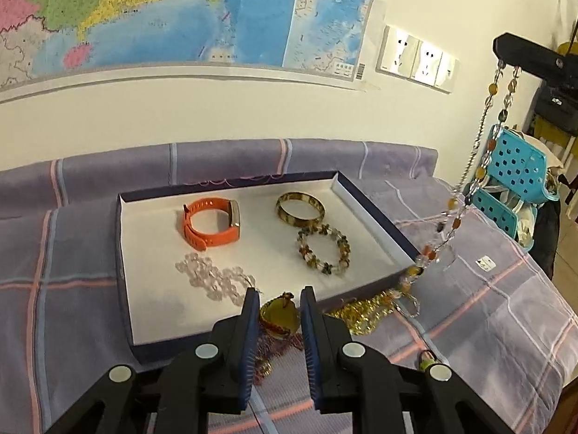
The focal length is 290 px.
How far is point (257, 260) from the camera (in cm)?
28.6
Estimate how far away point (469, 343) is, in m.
0.236
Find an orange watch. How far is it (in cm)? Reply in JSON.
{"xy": [201, 241], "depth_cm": 27.1}
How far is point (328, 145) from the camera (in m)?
0.466
